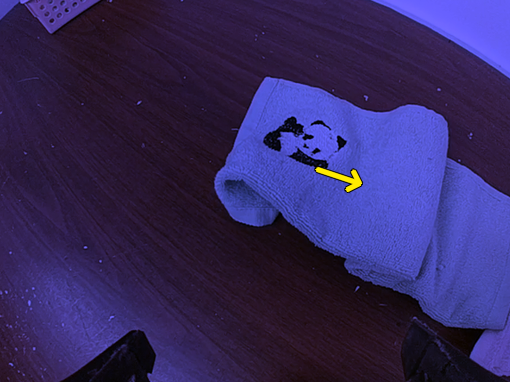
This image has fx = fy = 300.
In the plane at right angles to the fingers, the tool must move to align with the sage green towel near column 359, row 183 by 6.2 cm to the right and 0.3 cm up.
